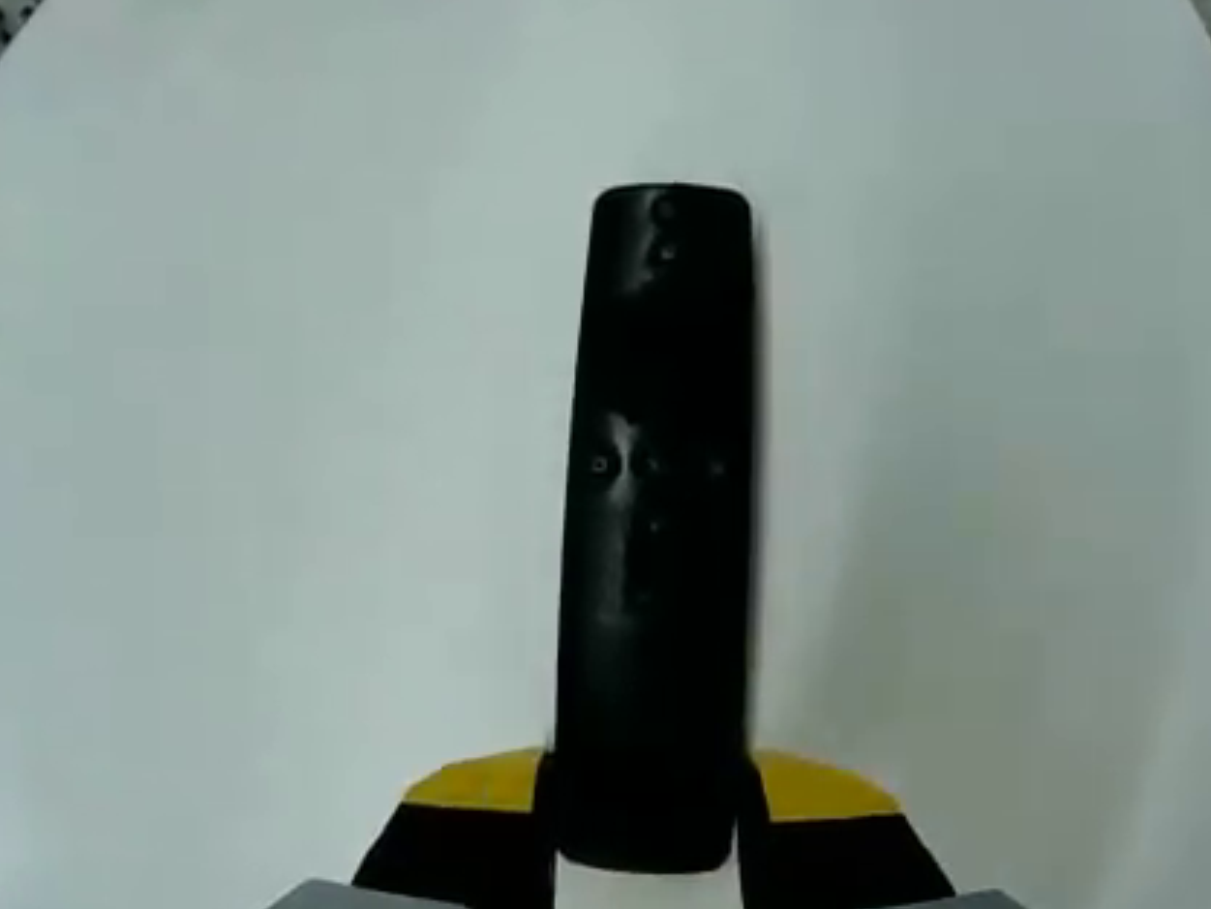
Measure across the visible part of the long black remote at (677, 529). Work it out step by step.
Real size: about 3.7 cm
Opposite edges: (563, 526), (749, 532)
Apparent size = sqrt((749 - 563)^2 + (532 - 526)^2) = 186 px
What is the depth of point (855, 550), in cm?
13.2
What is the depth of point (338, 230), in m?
0.157
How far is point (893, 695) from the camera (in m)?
0.125
